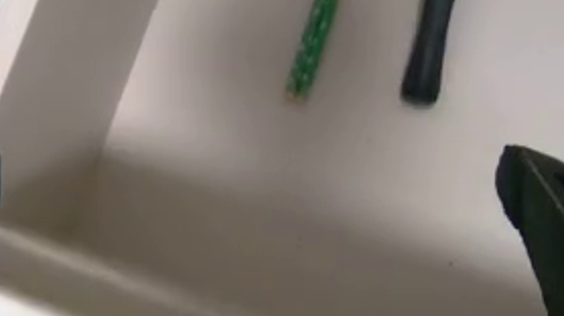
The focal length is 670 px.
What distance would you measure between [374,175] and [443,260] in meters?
0.064

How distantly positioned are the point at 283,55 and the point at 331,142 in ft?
0.209

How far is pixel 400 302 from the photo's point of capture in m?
0.396

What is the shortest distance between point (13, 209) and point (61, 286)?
2.18 inches

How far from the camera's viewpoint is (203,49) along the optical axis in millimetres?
426

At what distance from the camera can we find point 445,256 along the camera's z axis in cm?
40.3

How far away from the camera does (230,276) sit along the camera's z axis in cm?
39.8

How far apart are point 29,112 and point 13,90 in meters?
0.022

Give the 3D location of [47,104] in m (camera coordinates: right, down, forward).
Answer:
(-0.116, -0.027, 0.319)

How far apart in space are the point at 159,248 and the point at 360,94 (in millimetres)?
156

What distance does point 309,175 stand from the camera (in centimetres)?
41.4

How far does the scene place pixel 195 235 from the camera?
0.403 m

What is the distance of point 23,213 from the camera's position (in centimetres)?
32.4

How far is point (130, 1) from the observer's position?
38.6 cm

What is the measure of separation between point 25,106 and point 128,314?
0.109 metres

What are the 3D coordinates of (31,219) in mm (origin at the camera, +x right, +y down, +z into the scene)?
(-131, 32, 333)

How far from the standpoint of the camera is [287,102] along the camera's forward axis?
16.58 inches

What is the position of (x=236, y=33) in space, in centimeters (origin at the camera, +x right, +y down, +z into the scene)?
(-3.0, -7.9, 42.8)
